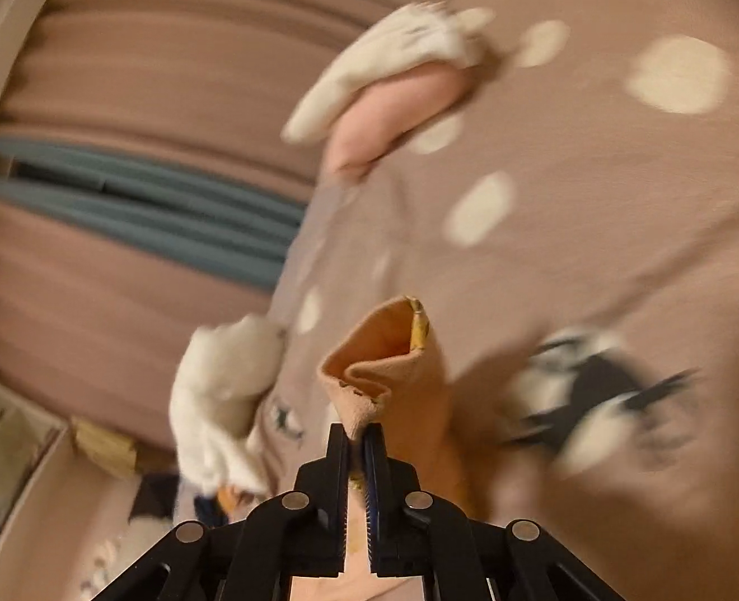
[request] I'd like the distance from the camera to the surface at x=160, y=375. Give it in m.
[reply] 1.349 meters
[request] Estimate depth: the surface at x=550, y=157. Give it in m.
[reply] 0.209 meters
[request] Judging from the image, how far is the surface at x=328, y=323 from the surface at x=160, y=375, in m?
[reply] 1.290 meters
